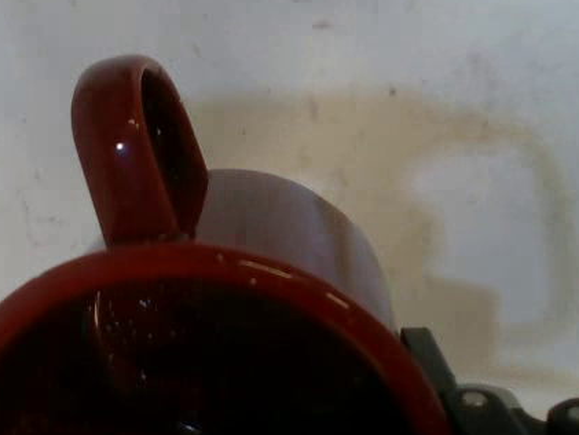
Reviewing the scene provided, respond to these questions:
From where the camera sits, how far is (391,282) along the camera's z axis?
13.19 inches

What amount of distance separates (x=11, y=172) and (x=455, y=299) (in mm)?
190

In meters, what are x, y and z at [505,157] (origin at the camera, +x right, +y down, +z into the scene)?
(0.081, -0.022, 0.319)

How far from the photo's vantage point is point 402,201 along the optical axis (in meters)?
0.328

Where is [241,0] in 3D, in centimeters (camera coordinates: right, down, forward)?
(-1.8, -8.2, 31.7)

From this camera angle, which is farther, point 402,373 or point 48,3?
point 48,3

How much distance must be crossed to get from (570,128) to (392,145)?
0.064 m

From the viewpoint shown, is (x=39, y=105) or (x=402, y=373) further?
(x=39, y=105)

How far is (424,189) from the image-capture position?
0.325 meters

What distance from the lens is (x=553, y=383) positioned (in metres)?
0.339

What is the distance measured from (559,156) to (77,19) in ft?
0.629

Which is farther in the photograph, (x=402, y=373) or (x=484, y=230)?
(x=484, y=230)

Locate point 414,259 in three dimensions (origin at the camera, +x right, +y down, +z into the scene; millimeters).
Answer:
(50, 17, 333)

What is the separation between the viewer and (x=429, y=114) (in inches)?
12.54

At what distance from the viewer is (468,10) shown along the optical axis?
30.8 centimetres

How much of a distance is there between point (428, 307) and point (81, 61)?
6.68 inches

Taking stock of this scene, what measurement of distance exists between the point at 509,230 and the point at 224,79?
0.409ft

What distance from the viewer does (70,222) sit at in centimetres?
34.6

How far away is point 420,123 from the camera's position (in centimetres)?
32.0

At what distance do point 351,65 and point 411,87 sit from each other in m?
0.024

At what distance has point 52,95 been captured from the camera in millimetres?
335
